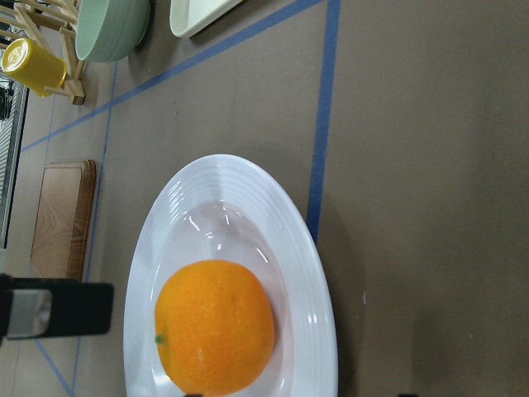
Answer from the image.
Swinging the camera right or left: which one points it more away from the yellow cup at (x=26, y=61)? right
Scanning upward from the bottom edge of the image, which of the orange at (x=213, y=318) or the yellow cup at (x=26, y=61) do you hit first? the orange
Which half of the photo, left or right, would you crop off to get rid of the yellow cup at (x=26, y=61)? left
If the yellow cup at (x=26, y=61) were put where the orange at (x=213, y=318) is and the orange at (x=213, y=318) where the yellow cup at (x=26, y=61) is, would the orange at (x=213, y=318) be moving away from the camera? yes
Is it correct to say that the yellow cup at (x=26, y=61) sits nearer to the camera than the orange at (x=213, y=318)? no
